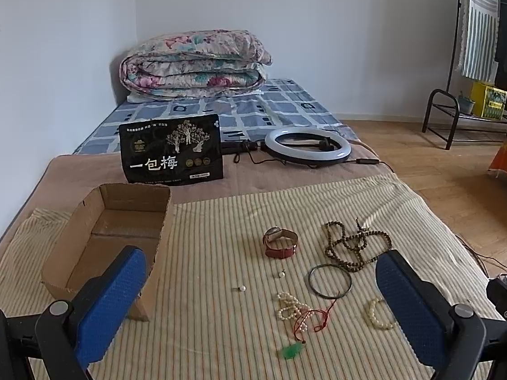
The breadth of the black snack bag @ x=173, y=152 is about 0.15 m.
Between the cardboard box @ x=118, y=214 and the black snack bag @ x=173, y=152, the one that comes first in depth is the cardboard box.
Measured from the camera, the striped cloth @ x=205, y=359 is 0.29 m away.
